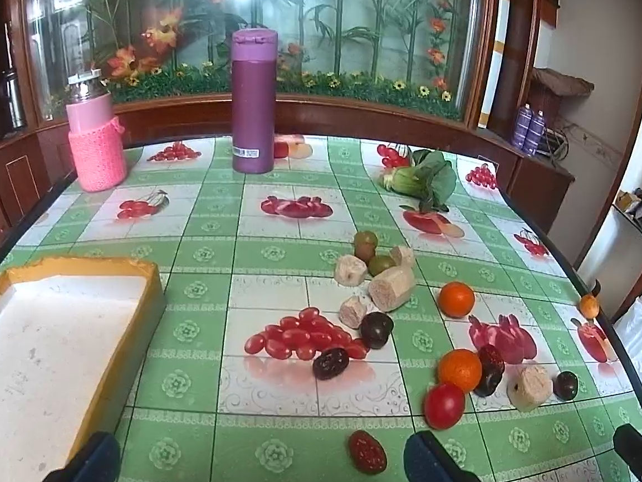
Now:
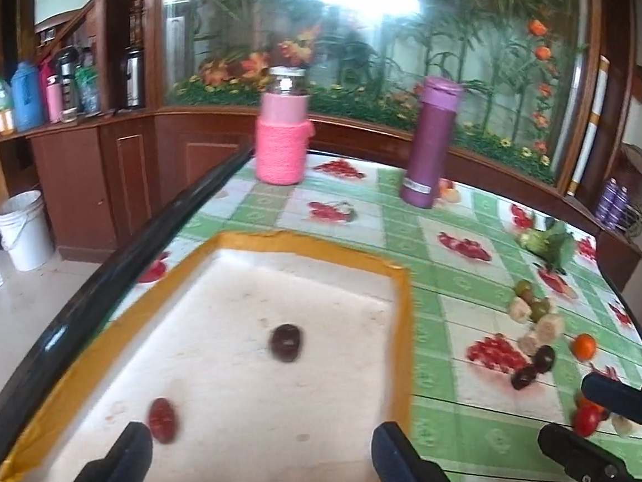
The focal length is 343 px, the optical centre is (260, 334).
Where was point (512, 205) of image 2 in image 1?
[380, 146]
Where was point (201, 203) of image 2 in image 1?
[20, 235]
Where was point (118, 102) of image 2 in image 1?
[3, 127]
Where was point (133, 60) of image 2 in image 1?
[11, 82]
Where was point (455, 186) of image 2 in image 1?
[307, 140]
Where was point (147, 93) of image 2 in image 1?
[26, 113]
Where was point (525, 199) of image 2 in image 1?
[427, 139]
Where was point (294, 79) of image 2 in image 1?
[90, 82]
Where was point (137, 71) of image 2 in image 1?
[16, 93]
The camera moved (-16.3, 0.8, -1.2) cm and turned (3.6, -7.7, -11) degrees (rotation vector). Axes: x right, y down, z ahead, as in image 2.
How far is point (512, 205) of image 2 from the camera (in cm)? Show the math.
Match in image 1: (380, 146)
Lens distortion: too large to triangulate
Depth by eye ≈ 50.3 cm
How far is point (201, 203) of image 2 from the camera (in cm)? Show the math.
Match in image 1: (20, 235)
Lens distortion: too large to triangulate
Depth by eye ≈ 42.9 cm
